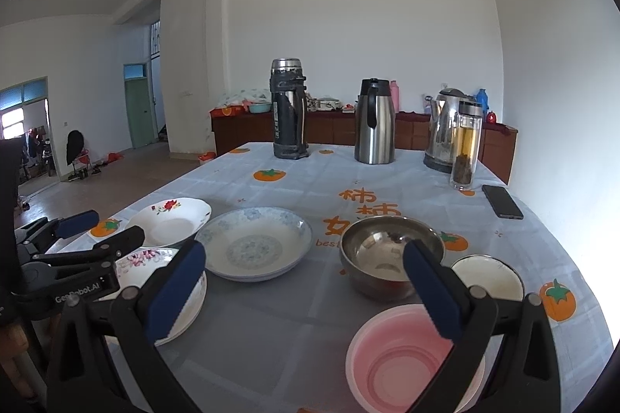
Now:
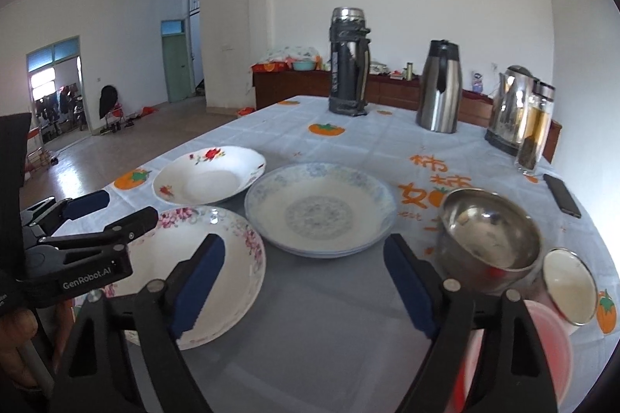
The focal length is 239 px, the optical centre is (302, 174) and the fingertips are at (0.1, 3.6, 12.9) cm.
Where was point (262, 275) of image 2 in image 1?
[203, 297]
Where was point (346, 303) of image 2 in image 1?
[270, 314]
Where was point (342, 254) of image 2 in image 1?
[267, 278]
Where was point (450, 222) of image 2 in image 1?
[355, 247]
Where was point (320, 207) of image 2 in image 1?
[254, 244]
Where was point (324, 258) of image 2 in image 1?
[254, 281]
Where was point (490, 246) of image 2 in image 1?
[395, 262]
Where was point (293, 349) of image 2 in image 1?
[229, 348]
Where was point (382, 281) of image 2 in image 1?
[301, 297]
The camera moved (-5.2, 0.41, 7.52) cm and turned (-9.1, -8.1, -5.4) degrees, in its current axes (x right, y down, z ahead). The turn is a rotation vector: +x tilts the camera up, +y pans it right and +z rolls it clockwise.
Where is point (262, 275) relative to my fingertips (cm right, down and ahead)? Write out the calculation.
Same point in image 1: (203, 297)
Lens distortion: too large to triangulate
Depth by eye ≈ 17.5 cm
Right of the camera ≈ -3.2 cm
Down from the camera ≈ 8.0 cm
From the fingertips = (right, down, depth) - fingertips = (-3.2, 8.0, 17.5) - (0.1, 3.6, 12.9) = (-3.3, 4.4, 4.6) cm
Between the fingers? no
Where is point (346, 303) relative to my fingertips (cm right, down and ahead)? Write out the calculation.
Same point in image 1: (270, 314)
Lens distortion: too large to triangulate
Depth by eye ≈ 18.1 cm
Right of the camera ≈ 3.7 cm
Down from the camera ≈ 11.1 cm
From the fingertips = (right, down, depth) - fingertips = (3.7, 11.1, 18.1) - (0.1, 3.6, 12.9) = (3.6, 7.5, 5.2) cm
Between the fingers? no
